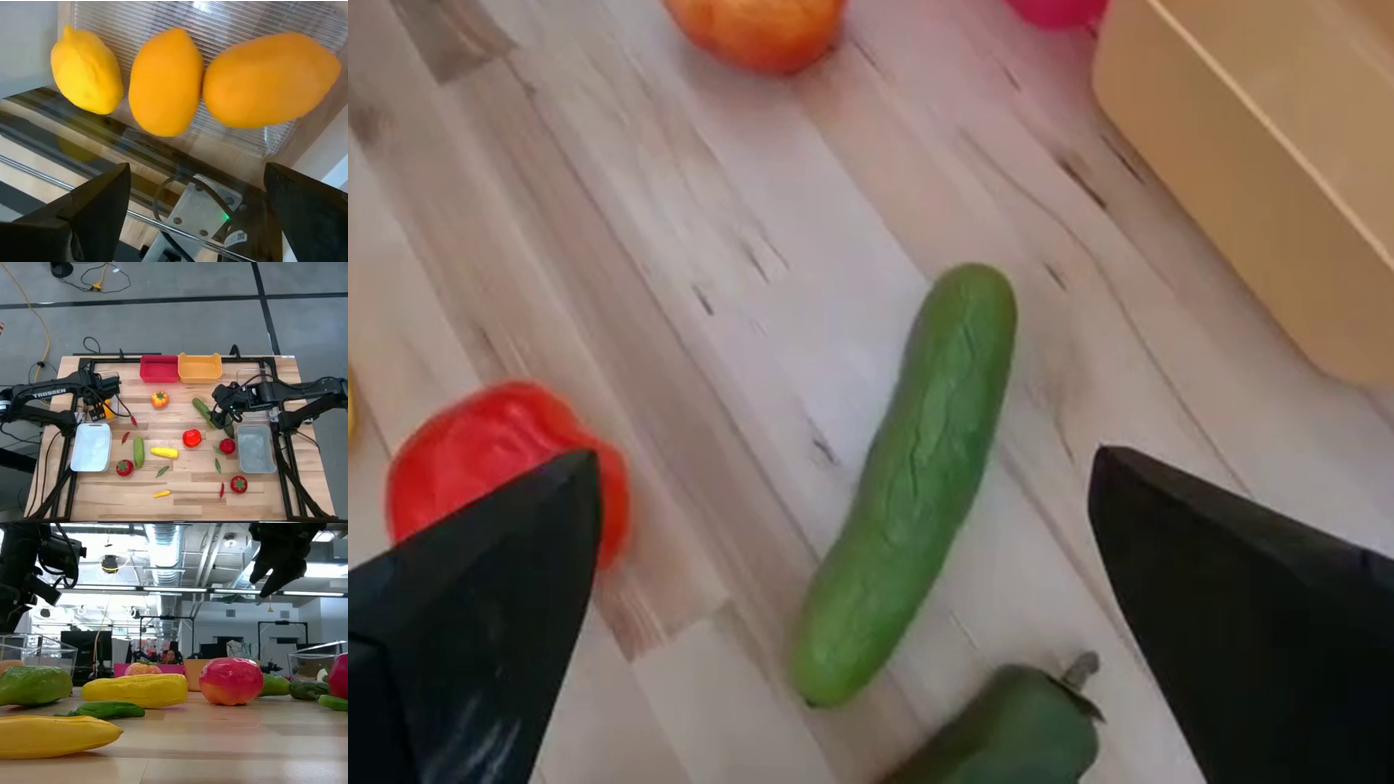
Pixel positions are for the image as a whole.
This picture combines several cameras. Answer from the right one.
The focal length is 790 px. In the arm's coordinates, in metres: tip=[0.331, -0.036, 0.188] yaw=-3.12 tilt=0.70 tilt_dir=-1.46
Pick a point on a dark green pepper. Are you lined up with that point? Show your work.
Dark green pepper: pixel (1009, 732)
Spot straight below the gripper: (847, 569)
Offset right in the picture ~ 0.050 m
Offset up in the picture ~ -0.049 m
Picture right, in the arm's axes = (cos(yaw), sin(yaw)) = (cos(-3.12), sin(-3.12)) = (-1.000, -0.022)
Picture up, in the arm's axes = (-sin(yaw), cos(yaw)) = (0.022, -1.000)
Move = offset right * picture right + offset up * picture up = 0.050 * (-1.000, -0.022) + (-0.049) * (0.022, -1.000) = (-0.051, 0.048) m
Target = tip + move = (0.331, -0.036) + (-0.051, 0.048) = (0.280, 0.012) m
Length of the move = sqrt((-0.051)**2 + 0.048**2) = 0.070 m
Lined up (within 0.02 m)? 0.070 >= 0.02, so no
